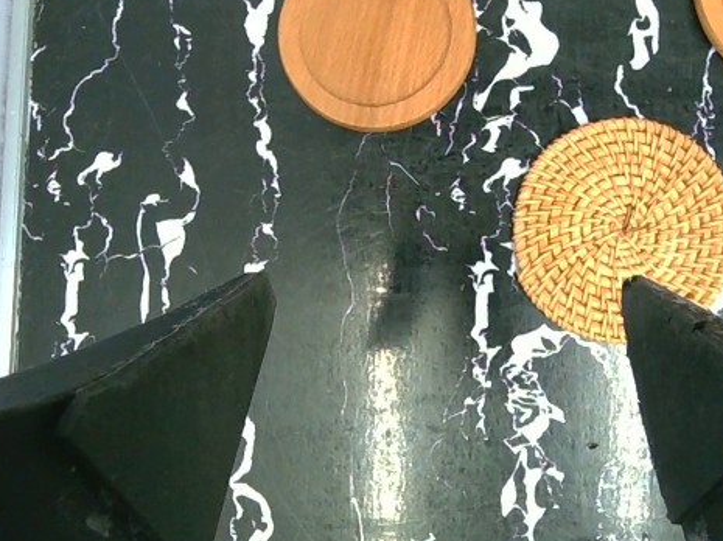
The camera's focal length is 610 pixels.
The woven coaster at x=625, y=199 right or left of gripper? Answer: right
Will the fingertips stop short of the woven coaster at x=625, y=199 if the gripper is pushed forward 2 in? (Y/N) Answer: Y
